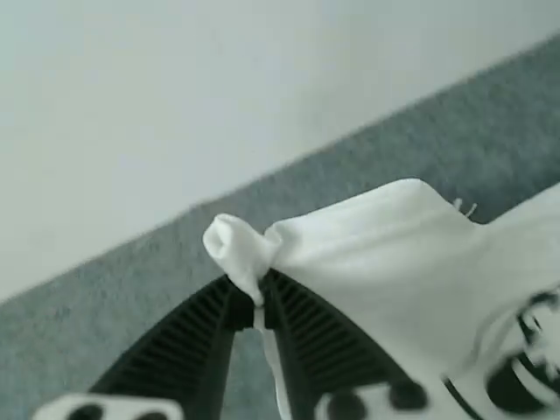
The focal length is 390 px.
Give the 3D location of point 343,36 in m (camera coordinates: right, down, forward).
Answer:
(0.055, -0.148, 0.335)

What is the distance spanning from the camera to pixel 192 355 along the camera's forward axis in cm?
9.1

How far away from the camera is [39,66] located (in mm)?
298

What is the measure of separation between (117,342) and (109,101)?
0.735ft

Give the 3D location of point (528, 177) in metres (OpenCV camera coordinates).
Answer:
(0.203, -0.028, 0.322)

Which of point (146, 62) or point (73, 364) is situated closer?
point (146, 62)

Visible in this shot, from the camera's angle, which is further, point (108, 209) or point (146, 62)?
point (108, 209)

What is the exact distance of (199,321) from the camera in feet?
0.335

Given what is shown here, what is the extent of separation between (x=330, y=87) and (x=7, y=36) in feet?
0.839

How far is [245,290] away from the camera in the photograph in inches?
4.79

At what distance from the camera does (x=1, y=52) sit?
0.930ft

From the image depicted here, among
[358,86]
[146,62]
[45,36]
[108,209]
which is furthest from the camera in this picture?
[108,209]

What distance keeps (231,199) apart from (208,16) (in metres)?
0.187

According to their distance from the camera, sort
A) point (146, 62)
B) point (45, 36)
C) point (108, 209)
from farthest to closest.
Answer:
point (108, 209) > point (146, 62) > point (45, 36)

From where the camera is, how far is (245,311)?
121mm

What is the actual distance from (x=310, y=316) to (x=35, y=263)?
0.447 metres

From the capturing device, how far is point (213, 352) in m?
0.094

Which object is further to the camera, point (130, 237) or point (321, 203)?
point (130, 237)

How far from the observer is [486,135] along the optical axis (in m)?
0.359

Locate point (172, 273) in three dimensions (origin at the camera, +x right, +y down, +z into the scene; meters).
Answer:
(-0.108, 0.064, 0.404)

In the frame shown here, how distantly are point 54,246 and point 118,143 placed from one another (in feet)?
0.517

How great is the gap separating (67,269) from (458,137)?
0.432 meters

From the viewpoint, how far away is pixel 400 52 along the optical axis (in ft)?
1.172
